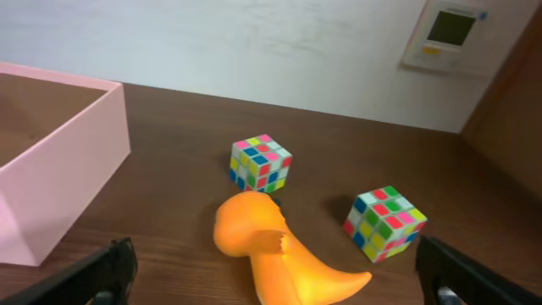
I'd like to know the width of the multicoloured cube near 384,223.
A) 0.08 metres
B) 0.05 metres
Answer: A
